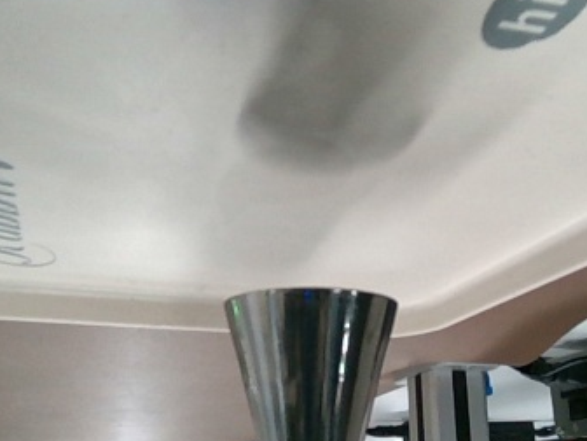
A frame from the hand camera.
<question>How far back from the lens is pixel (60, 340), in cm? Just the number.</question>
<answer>36.2</answer>
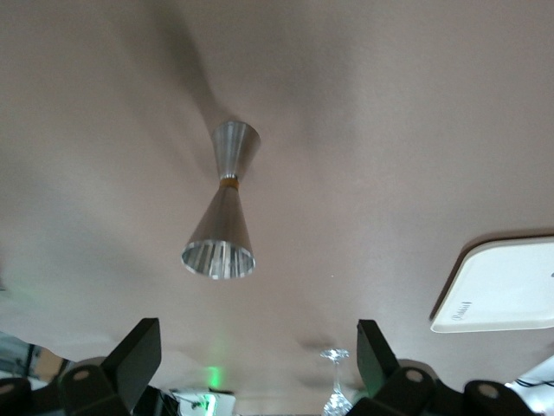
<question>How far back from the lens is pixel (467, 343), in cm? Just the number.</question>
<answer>71.5</answer>
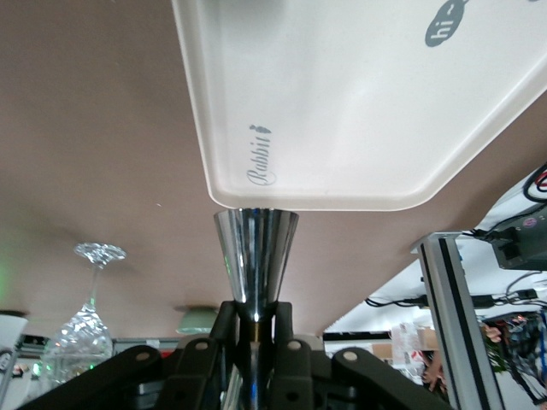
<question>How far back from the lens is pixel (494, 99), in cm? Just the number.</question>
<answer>22.7</answer>
